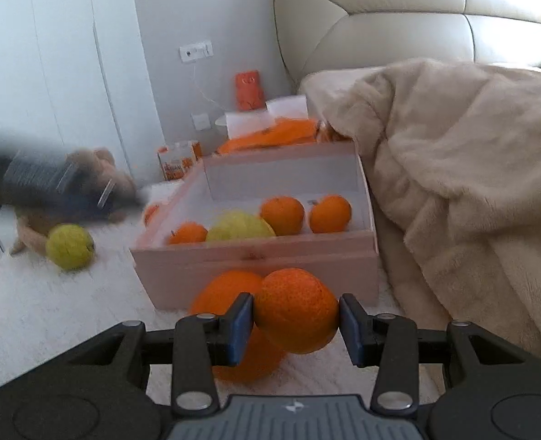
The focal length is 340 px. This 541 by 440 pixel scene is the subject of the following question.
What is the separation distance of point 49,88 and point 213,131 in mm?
991

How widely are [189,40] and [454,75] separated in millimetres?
1582

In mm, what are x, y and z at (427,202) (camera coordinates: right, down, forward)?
(111, -13, 224)

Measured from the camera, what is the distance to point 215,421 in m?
0.052

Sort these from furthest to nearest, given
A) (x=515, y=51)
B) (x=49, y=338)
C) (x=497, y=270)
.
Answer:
(x=515, y=51) > (x=49, y=338) > (x=497, y=270)

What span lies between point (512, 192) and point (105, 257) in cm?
41.1

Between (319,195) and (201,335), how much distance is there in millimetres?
348

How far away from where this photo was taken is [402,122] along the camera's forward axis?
30.5 centimetres

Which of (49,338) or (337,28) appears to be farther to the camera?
(337,28)

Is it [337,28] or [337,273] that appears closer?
[337,273]

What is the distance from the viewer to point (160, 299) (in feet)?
0.925

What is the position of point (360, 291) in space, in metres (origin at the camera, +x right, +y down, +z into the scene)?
(0.066, 0.053, 0.244)

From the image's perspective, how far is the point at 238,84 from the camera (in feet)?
5.171

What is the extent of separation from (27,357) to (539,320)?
1.272 ft

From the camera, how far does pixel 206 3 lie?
1410 mm

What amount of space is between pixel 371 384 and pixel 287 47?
1.474 metres

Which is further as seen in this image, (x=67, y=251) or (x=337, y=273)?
(x=67, y=251)

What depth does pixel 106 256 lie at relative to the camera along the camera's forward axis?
0.388 m

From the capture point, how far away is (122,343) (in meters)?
0.075

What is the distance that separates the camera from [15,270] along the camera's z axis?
39.5 cm

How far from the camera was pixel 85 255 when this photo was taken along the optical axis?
0.362m

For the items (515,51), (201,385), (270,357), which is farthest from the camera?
(515,51)

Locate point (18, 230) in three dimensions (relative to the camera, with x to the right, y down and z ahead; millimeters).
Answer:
(-368, 16, 396)
